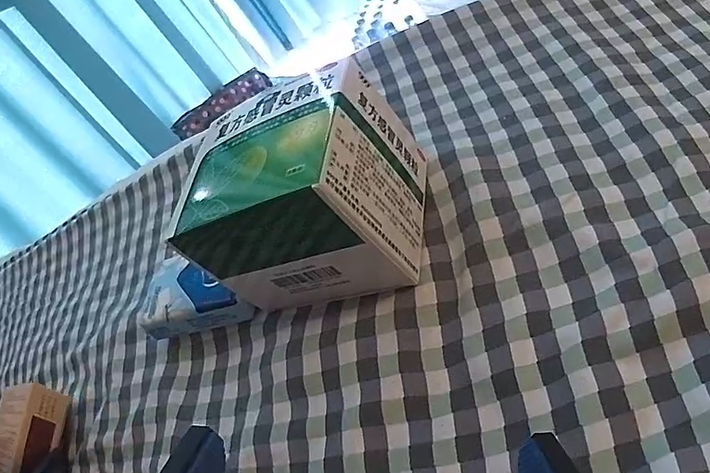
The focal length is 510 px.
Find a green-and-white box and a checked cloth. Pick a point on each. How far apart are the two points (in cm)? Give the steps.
Green-and-white box: at (309, 196), depth ≈ 16.5 cm
Checked cloth: at (661, 245), depth ≈ 16.3 cm
Offset across the image ≈ 12.8 cm
Depth offset = 16.5 - 16.3 = 0.2 cm
Straight-line distance = √(offset across the image² + depth offset²) = √(12.8² + 0.2²) = 12.8 cm
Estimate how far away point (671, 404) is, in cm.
13.7
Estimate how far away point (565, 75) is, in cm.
23.0
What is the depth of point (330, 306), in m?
0.222
